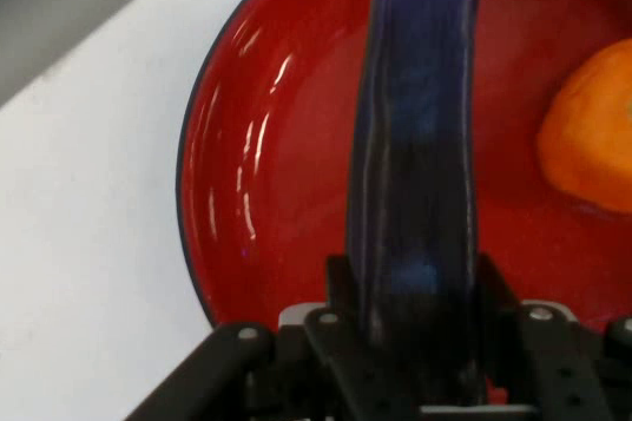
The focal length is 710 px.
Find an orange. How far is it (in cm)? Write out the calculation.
Pixel: (597, 138)
Opposite edges: (596, 53), (596, 204)
Span in the image = 204 - 53 = 151 px
True span ≈ 6.0 cm
Distance = focal length × true span / span in the image = 710 × 6.0 / 151 = 28.2 cm
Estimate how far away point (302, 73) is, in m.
0.343
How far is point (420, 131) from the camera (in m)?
0.164
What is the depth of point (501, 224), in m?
0.314
